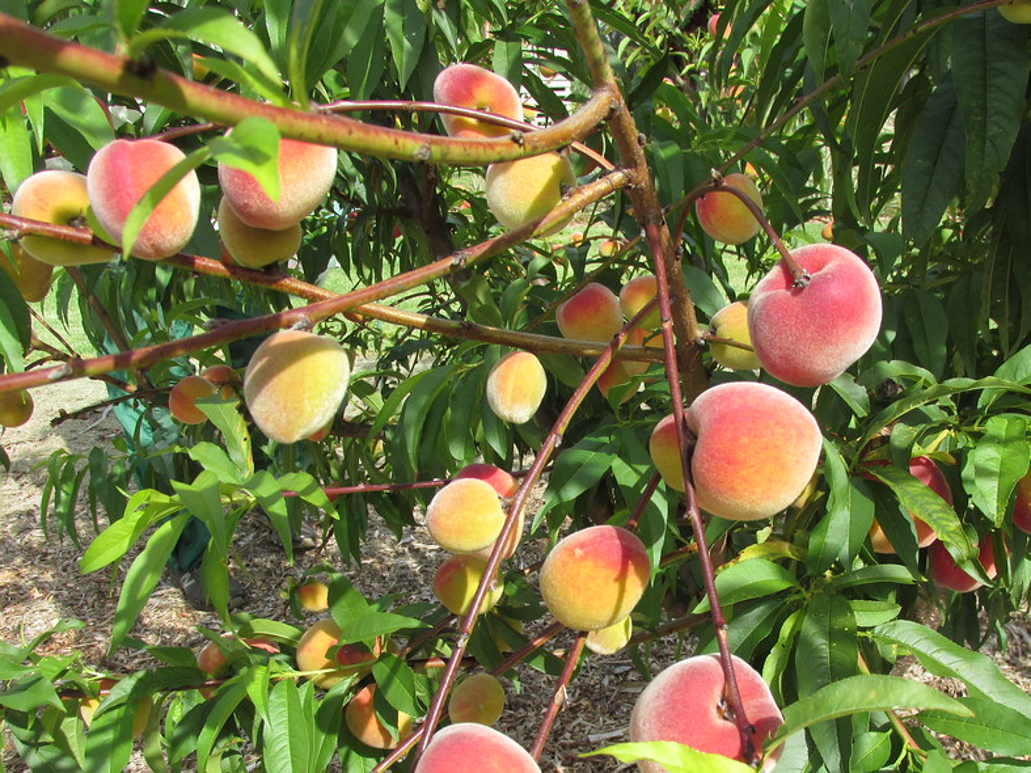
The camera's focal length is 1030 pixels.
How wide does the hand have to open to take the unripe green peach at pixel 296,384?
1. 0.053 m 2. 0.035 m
1. 0.053 m
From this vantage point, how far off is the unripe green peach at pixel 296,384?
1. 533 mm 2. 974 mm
1. 533 mm
